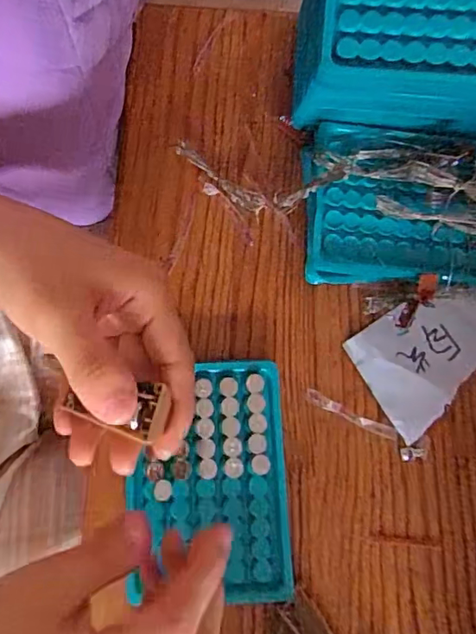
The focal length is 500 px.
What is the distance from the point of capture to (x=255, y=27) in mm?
339

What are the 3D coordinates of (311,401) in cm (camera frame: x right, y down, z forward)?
(4.4, 4.9, 34.4)

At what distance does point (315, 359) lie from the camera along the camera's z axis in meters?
0.34

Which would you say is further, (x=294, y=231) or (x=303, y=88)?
(x=294, y=231)

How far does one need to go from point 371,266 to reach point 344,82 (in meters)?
0.12

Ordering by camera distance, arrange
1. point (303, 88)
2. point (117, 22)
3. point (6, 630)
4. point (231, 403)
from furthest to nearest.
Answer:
point (231, 403), point (303, 88), point (117, 22), point (6, 630)

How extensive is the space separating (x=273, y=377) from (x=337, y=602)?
134 millimetres

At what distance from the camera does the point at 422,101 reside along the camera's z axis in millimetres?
286

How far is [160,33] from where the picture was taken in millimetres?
332

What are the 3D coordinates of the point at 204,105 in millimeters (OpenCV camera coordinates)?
(-23, -150, 336)

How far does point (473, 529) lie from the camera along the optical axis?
35.4 cm

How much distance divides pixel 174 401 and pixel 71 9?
0.17 metres

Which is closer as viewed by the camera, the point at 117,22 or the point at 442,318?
the point at 117,22

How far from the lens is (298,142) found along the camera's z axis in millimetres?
339

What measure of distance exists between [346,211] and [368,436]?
0.464ft

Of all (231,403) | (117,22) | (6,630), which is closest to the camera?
(6,630)

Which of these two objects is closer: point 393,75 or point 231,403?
point 393,75

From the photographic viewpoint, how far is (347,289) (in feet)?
1.13

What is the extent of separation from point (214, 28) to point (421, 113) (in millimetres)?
155

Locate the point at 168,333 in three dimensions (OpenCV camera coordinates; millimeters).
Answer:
(-28, 5, 203)

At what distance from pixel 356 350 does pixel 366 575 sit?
13.2 cm

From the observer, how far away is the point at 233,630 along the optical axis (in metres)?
0.33

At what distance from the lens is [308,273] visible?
1.094 ft
